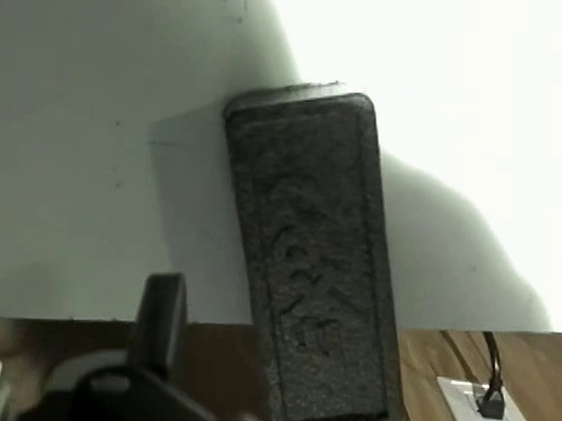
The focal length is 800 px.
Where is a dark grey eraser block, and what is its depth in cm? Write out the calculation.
Location: (302, 131)
Opposite edges: (247, 269), (387, 251)
Apparent span = √((387 - 247)² + (269 - 251)²) = 141 px
Physical span ≈ 4.8 cm
Depth = focal length × physical span / apparent span = 800 × 4.8 / 141 = 27.2 cm
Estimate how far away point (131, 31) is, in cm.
28.6
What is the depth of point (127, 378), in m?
0.113
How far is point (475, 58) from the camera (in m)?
0.283
